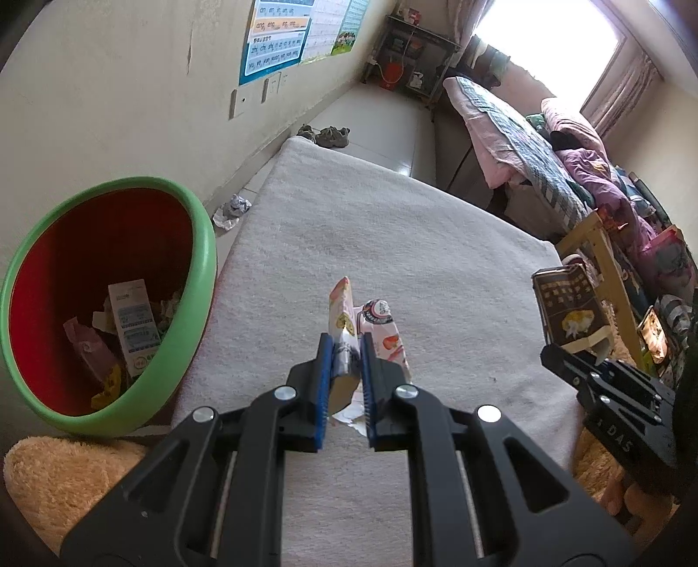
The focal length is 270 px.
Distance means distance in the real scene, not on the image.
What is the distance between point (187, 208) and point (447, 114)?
67.57 inches

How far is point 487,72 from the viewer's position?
1.762 meters

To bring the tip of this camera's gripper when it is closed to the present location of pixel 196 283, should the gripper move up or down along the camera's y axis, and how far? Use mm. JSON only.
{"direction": "up", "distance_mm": 30}

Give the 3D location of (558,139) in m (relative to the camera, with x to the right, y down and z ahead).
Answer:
(1.317, -0.844, 1.114)

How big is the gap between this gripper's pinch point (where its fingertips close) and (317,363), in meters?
0.038

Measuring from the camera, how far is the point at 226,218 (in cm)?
75.6

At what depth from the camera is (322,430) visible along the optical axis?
2.68 inches

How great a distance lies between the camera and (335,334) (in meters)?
0.126

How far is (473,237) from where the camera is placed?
336mm

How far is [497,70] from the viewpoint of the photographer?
170.7 centimetres

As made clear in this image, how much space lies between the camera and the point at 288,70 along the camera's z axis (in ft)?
2.336

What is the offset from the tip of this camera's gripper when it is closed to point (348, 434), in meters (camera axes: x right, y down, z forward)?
(0.001, 0.079, 0.037)

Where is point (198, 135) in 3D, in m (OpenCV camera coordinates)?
(-0.341, -0.320, 0.488)

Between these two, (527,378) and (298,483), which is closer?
(298,483)

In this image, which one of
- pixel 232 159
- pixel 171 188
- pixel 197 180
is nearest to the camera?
pixel 171 188

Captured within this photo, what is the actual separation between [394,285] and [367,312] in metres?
0.110

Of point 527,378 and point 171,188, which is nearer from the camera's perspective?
point 171,188

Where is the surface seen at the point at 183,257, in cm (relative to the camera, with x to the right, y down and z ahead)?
(-16.9, -1.7, 23.9)

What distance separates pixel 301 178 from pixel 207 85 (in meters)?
0.403

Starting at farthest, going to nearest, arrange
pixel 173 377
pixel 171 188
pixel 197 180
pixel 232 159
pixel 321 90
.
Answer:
pixel 321 90 → pixel 232 159 → pixel 197 180 → pixel 171 188 → pixel 173 377

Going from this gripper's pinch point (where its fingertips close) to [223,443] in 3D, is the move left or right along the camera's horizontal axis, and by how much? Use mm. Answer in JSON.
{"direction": "left", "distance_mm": 36}

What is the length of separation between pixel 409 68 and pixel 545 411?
2685mm

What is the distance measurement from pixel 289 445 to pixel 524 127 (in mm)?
1688

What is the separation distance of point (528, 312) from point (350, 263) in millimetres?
251

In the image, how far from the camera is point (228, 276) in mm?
204

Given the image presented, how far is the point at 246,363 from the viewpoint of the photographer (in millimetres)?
174

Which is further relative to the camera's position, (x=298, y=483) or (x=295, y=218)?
(x=295, y=218)
